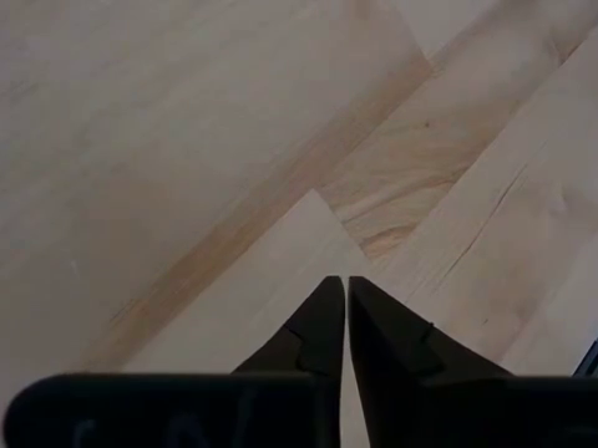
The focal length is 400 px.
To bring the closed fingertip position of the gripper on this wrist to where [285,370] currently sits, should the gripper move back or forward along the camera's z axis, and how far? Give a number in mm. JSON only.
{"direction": "back", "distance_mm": 50}

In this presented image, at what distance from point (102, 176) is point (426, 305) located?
146 millimetres

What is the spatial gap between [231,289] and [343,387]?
6.8 cm

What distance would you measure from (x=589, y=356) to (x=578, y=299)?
4.0 centimetres

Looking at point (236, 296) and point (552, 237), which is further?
point (552, 237)

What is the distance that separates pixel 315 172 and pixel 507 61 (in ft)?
0.400

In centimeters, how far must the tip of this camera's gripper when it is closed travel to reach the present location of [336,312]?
3.0

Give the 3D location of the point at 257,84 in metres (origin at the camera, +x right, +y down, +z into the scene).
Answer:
(-0.015, -0.051, 0.148)

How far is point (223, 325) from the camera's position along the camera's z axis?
149mm

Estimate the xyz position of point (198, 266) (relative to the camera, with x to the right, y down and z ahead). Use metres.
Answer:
(-0.035, 0.015, 0.144)

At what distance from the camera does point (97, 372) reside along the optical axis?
137 mm

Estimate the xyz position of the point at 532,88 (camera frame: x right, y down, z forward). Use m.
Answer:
(0.123, -0.071, 0.207)

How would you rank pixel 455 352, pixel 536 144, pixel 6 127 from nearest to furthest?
pixel 455 352
pixel 6 127
pixel 536 144

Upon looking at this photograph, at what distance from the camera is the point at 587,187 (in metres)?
0.232

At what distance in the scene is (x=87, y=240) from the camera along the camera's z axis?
130 mm

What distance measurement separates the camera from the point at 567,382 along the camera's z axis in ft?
0.112

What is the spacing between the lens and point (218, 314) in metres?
0.148

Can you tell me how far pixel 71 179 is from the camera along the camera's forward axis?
127mm

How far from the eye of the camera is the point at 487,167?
198mm

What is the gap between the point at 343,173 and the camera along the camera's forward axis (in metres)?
0.165

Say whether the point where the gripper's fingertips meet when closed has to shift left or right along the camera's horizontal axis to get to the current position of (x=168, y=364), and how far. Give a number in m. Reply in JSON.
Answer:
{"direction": "left", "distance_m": 0.059}

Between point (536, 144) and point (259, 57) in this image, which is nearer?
point (259, 57)

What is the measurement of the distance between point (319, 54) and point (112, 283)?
4.44 inches

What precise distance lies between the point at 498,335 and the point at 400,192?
0.332 feet

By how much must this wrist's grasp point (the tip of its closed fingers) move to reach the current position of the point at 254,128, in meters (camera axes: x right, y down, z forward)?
(-0.030, -0.055, 0.040)

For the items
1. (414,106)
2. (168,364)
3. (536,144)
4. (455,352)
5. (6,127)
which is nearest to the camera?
(455,352)
